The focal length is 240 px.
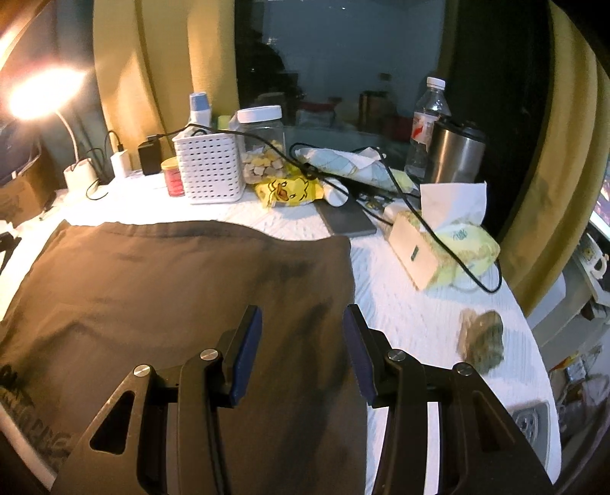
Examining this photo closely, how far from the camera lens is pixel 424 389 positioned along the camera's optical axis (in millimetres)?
55

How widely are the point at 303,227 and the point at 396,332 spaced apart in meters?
0.177

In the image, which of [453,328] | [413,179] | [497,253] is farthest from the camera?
[413,179]

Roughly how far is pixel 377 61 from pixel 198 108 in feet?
1.642

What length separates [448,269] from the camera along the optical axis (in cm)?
20.0

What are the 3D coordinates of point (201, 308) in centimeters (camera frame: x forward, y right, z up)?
(19.5, -9.2, -5.4)

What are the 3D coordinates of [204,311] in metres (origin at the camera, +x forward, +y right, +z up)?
(0.193, -0.088, -0.057)

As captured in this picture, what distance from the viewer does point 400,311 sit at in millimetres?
210

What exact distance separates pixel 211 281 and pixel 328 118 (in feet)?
1.739

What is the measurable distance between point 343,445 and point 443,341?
0.434 ft

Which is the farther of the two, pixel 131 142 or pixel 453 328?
pixel 131 142

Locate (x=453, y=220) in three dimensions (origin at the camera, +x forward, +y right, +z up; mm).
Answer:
(214, 160, 30)

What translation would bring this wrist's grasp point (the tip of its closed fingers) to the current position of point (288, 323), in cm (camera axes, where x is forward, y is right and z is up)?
(5.8, -1.3, -2.5)

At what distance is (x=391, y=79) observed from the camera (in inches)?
19.73

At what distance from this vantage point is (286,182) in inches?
12.62

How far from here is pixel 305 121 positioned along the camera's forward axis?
552mm

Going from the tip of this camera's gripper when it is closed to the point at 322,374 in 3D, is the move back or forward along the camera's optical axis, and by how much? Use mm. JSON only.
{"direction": "forward", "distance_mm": 28}

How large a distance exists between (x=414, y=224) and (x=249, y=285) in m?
0.180

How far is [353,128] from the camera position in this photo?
583mm

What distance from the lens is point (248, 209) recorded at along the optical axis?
0.339 meters

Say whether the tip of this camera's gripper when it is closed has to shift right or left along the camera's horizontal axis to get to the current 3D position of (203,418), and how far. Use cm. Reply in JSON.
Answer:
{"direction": "left", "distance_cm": 2.7}

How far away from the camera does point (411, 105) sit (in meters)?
0.543

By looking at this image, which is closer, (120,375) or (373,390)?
(373,390)

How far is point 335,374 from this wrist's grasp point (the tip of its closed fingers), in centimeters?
6.8

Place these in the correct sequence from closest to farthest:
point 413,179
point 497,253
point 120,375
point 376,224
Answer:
point 120,375 → point 497,253 → point 376,224 → point 413,179

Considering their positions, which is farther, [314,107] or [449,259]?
[314,107]

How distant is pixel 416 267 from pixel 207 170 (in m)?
0.304
